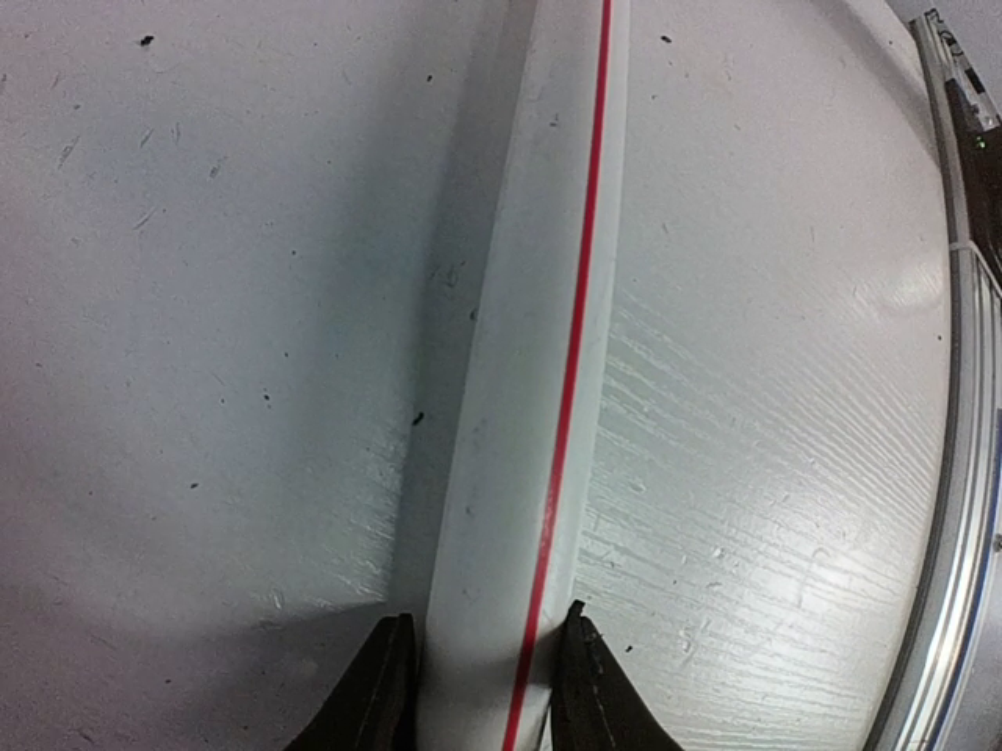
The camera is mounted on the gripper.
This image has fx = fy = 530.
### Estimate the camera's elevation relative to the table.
~10.0 centimetres

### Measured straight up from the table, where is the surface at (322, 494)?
~0.0 centimetres

